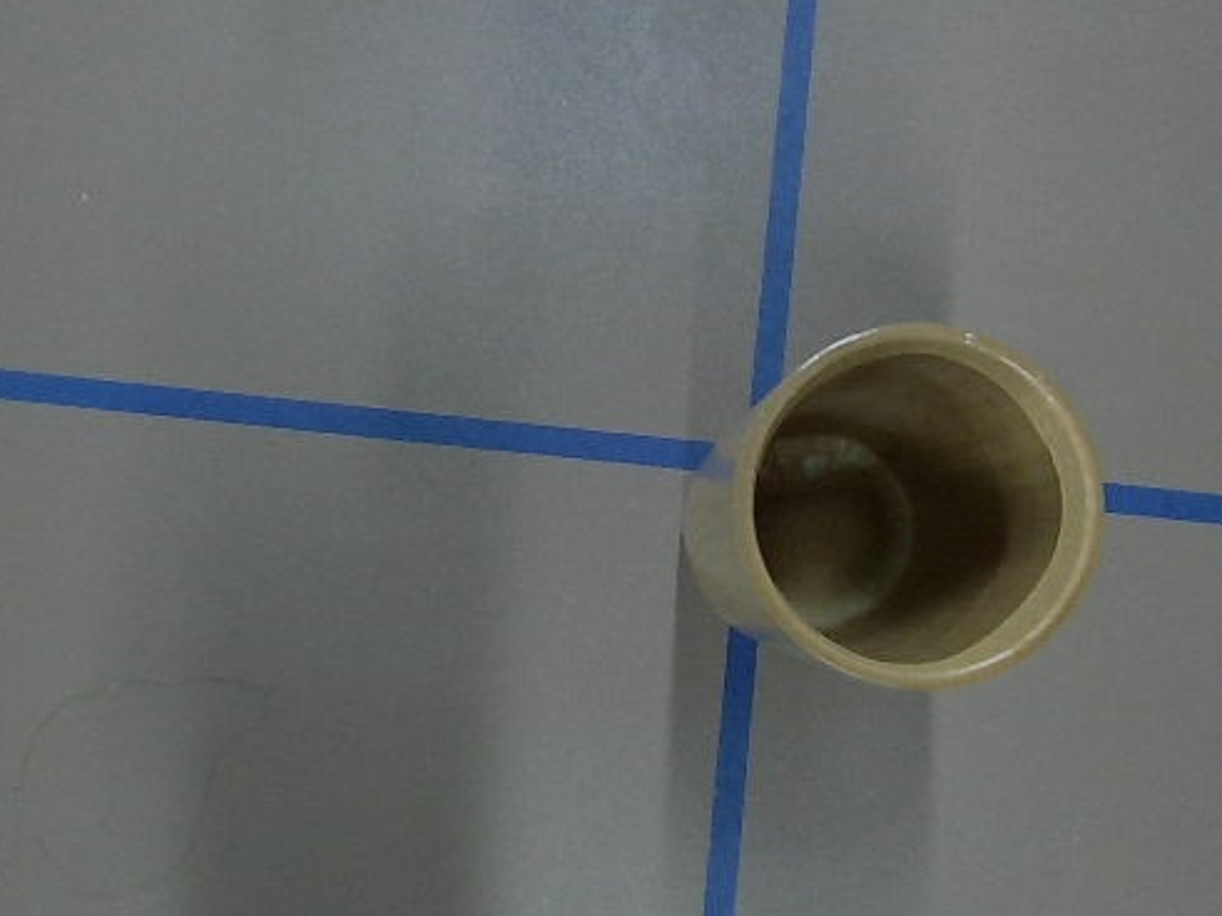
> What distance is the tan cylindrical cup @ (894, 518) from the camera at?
0.377 m
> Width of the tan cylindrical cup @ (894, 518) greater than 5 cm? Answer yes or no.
yes
